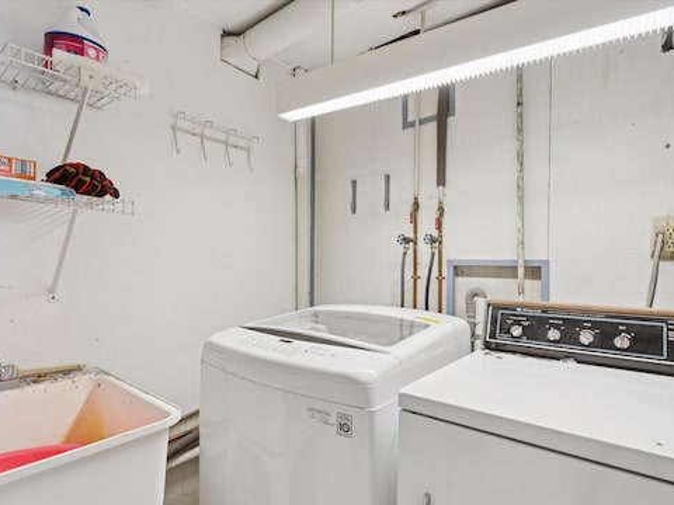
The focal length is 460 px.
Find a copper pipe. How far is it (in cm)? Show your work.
Pixel: (441, 251)
Edge pixels: (440, 199), (440, 312)
Span in the image = 312 - 199 = 113 px
Real span: about 49.3 cm
Depth = focal length * real span / span in the image = 460 * 49.3 / 113 = 200.7 cm
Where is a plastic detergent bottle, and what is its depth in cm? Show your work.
Pixel: (76, 35)
Edge pixels: (49, 27), (107, 51)
Span in the image = sqrt((107 - 49)^2 + (51 - 27)^2) = 63 px
Real span: about 17.9 cm
Depth = focal length * real span / span in the image = 460 * 17.9 / 63 = 130.7 cm
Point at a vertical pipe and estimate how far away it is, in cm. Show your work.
Pixel: (416, 187)
Edge pixels: (416, 307), (424, 10)
Span in the image = sqrt((424 - 416)^2 + (307 - 10)^2) = 297 px
Real span: about 135.4 cm
Depth = focal length * real span / span in the image = 460 * 135.4 / 297 = 209.7 cm
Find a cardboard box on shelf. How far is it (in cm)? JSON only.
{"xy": [3, 166], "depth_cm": 117.9}
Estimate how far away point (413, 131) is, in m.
2.124
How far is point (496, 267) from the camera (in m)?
1.887
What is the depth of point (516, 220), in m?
1.825
